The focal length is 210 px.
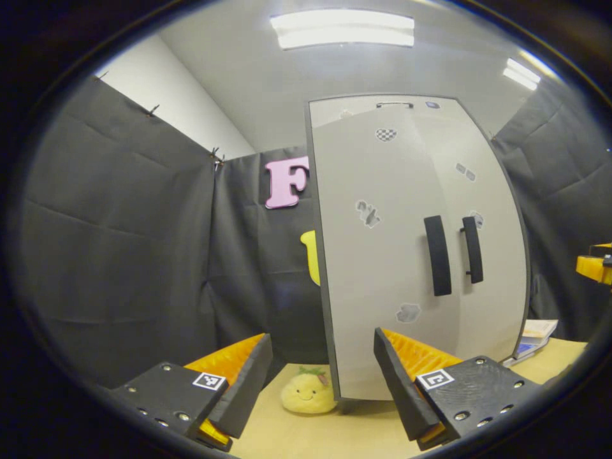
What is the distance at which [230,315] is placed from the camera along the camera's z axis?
0.95 metres

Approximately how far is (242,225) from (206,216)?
249mm

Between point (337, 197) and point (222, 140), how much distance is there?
229.9cm

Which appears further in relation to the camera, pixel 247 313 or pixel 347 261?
pixel 247 313

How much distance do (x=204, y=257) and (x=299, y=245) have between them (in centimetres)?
54.0

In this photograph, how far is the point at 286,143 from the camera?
2.96 m

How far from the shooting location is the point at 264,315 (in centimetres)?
93.3

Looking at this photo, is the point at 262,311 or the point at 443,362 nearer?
the point at 443,362

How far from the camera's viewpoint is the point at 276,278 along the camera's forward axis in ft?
3.23

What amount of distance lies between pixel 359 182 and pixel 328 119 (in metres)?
0.29

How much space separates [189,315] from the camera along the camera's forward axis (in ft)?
2.58

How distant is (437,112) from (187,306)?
1.34m

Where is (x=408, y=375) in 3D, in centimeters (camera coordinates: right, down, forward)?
(4.8, 8.1, 6.5)

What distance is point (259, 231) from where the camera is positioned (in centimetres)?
108.7

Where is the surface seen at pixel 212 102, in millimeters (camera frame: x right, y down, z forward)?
(-1182, -1744, 1841)

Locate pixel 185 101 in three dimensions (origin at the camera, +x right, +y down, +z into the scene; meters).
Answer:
(-1.227, -1.433, 1.358)

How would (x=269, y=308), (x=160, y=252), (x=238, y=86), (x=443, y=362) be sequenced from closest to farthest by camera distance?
(x=443, y=362) → (x=160, y=252) → (x=269, y=308) → (x=238, y=86)

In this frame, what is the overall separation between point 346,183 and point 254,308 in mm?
850

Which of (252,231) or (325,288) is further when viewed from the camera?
(252,231)

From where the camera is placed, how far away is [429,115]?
0.45 meters

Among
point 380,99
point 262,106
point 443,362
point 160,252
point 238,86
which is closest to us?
point 443,362

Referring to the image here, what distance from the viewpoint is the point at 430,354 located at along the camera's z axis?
0.261ft

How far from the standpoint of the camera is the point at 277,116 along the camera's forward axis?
2.35m
